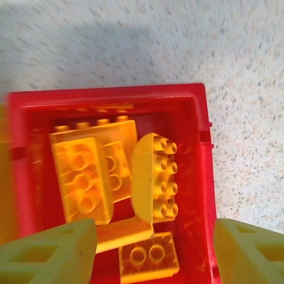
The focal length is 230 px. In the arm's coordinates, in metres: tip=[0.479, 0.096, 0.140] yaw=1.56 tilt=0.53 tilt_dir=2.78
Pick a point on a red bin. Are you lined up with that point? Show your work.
Red bin: pixel (109, 96)
Spot straight below the gripper: (133, 194)
Error right in the image ≈ -0.018 m
Error up in the image ≈ 0.065 m
Image right, in the arm's axes = (cos(yaw), sin(yaw)) = (cos(1.56), sin(1.56)) = (0.011, 1.000)
Image up, in the arm's axes = (-sin(yaw), cos(yaw)) = (-1.000, 0.011)
Move = error right · image right + error up · image up = -0.018 · (0.011, 1.000) + 0.065 · (-1.000, 0.011) = (-0.065, -0.017) m
Goal = tip + move = (0.479, 0.096) + (-0.065, -0.017) = (0.414, 0.079) m
Distance to move = √((-0.065)² + (-0.017)²) = 0.067 m
Lined up (within 0.02 m)? 0.067 ≥ 0.02, so no
